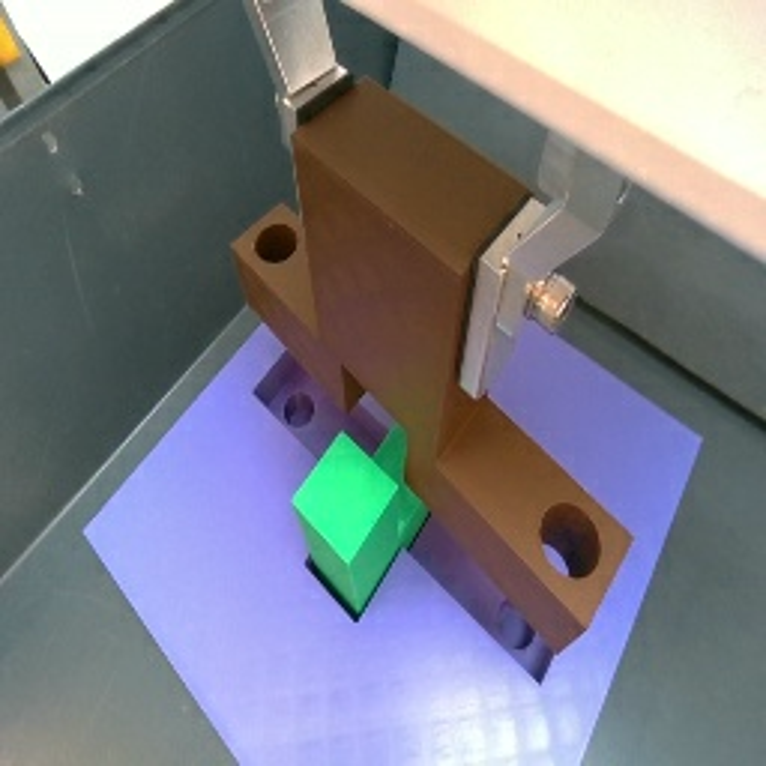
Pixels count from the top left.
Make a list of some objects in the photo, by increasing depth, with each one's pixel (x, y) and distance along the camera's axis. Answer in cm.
green block: [345, 507], 17.8 cm
green block: [411, 516], 22.2 cm
purple square board: [204, 543], 23.0 cm

